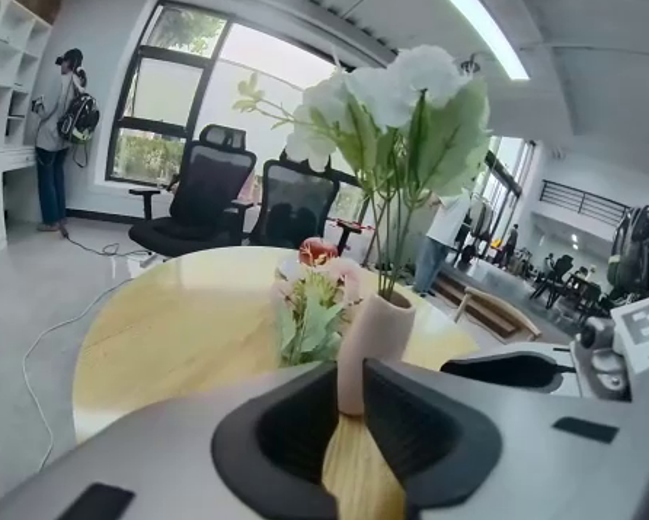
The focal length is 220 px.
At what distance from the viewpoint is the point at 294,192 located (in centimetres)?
140.0

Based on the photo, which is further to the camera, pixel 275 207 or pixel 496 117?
pixel 496 117

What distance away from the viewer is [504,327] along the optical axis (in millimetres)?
1962

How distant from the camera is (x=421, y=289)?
253.0cm

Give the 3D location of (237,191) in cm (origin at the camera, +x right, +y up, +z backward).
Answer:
(-58.9, 45.7, -141.2)

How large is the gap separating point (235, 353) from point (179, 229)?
1215mm

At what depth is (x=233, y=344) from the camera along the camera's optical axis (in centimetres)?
23.8

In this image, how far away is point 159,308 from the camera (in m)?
0.24

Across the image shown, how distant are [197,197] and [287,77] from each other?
2.14 m

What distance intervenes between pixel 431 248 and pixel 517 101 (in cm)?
241.2

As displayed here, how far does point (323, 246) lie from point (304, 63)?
123.60 inches

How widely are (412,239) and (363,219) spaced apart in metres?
0.85

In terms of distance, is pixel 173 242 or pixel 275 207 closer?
pixel 173 242

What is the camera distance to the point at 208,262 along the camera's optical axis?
391 millimetres

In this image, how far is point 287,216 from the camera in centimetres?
140.4

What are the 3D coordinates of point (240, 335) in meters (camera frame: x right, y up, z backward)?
(-0.103, -0.092, -0.255)

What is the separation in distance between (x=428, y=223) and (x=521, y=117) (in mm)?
2233

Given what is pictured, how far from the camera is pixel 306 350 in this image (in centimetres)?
21.5

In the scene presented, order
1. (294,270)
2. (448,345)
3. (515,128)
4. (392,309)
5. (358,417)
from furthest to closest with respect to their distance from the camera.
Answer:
(515,128) > (294,270) > (448,345) > (358,417) > (392,309)

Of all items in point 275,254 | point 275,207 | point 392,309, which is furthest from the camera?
point 275,207

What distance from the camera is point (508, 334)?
1.95 meters

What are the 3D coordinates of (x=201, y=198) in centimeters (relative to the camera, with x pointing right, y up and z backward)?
(-82.6, 40.2, -135.9)

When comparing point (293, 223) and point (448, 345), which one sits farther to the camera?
point (293, 223)
